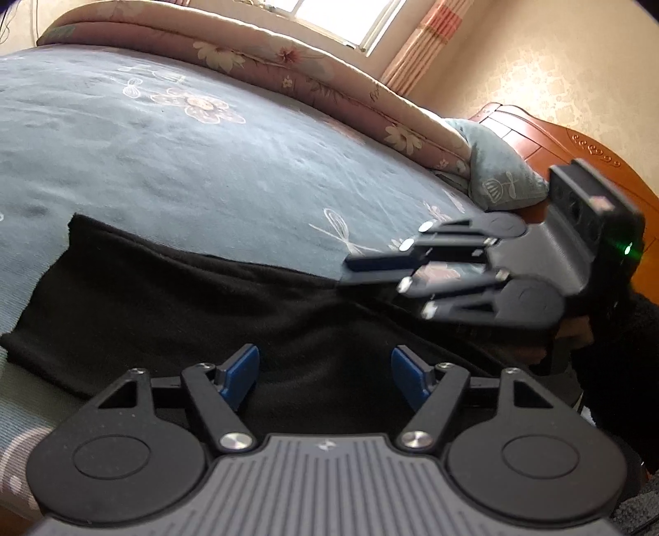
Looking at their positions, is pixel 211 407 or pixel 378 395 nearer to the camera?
pixel 211 407

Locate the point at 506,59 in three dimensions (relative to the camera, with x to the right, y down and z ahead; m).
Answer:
(1.319, -1.592, 1.523)

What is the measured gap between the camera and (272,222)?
278 mm

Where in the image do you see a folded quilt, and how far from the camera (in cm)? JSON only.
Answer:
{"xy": [255, 58], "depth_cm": 79.4}

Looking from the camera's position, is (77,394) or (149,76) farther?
(149,76)

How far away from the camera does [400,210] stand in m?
0.52

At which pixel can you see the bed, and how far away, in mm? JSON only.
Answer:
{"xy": [165, 165], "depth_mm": 261}

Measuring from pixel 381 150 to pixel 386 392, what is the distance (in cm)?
85.8

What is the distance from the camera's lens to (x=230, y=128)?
1.359 ft

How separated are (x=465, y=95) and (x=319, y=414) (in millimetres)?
2563

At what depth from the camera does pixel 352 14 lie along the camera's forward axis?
1.87 meters

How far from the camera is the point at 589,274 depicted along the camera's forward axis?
0.13m

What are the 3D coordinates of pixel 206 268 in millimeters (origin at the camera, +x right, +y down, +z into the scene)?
(-76, -6, 186)

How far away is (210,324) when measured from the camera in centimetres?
16.3

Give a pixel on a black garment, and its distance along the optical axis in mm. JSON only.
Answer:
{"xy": [173, 297], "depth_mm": 160}

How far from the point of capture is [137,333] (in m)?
0.13

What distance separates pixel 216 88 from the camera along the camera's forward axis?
1.864 feet

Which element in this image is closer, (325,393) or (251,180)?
(325,393)

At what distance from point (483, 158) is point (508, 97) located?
94.8 centimetres

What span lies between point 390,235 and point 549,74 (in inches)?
75.98
